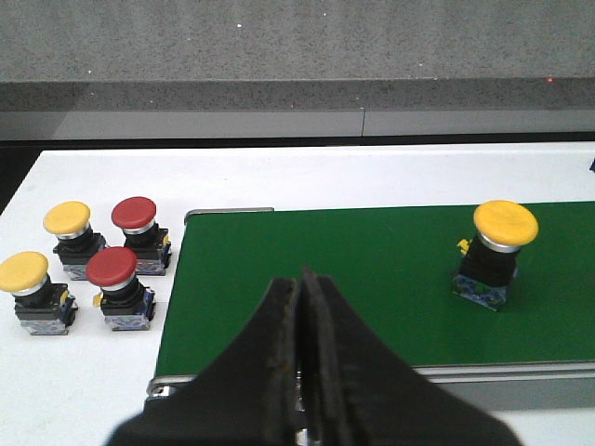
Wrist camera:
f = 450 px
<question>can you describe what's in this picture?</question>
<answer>a white surface with a dark green panel on it and several small objects with red or yellow round tops, seen past a blurry dark shape at the bottom.</answer>
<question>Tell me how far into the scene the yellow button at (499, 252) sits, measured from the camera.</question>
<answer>Around 29.8 centimeters</answer>
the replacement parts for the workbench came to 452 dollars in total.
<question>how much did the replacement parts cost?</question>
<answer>452 dollars</answer>
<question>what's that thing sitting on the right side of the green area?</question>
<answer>it's a small object with a round yellow top and a dark body, like a push button.</answer>
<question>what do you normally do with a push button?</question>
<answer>press it to trigger something</answer>
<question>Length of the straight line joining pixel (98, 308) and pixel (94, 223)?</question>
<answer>Around 11.3 centimeters</answer>
